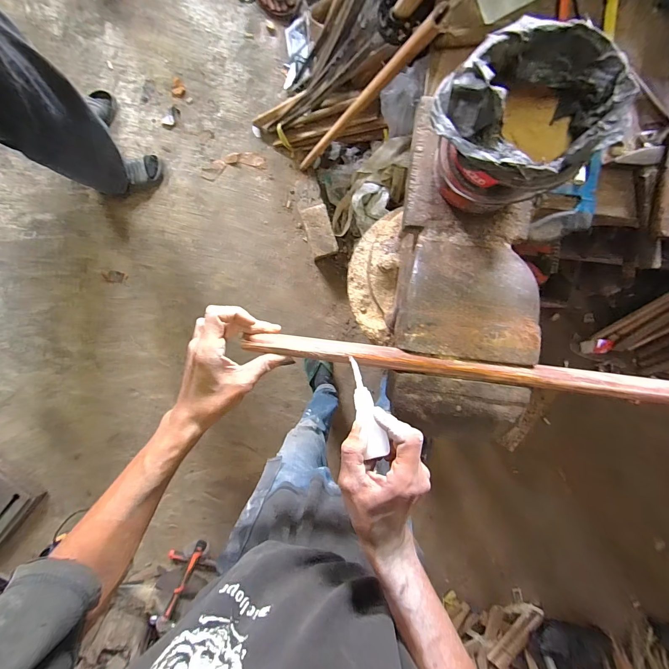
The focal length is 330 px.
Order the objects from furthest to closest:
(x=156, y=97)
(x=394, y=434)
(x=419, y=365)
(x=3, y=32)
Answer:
(x=156, y=97) → (x=3, y=32) → (x=419, y=365) → (x=394, y=434)

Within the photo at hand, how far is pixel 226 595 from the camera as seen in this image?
0.297 metres

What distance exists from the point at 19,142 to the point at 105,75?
72.5 centimetres

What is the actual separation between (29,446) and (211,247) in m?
1.146

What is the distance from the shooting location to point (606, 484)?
1507 millimetres

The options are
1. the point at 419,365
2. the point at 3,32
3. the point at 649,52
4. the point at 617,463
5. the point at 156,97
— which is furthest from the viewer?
the point at 617,463

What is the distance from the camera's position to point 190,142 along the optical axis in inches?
48.94

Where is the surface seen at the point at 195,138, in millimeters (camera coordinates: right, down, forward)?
(-522, -737, 1245)

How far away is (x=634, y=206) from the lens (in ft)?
1.822

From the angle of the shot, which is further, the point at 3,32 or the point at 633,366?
the point at 633,366

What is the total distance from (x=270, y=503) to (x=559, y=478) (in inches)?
59.26

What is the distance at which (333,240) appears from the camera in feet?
3.804

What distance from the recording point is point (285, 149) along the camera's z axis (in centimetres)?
121.7

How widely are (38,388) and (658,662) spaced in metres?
3.076

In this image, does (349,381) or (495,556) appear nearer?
(349,381)

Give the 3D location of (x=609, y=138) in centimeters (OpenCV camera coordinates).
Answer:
(21.1, -15.1, 25.5)

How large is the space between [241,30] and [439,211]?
1.351 metres

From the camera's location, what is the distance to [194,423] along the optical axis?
1.113 ft

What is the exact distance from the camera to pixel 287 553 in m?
0.373

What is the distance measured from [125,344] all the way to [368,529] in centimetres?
140.8

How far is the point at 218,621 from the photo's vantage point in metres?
0.277

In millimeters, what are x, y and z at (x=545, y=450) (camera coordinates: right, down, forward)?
(915, 503, 1439)

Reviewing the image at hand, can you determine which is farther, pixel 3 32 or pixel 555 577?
pixel 555 577
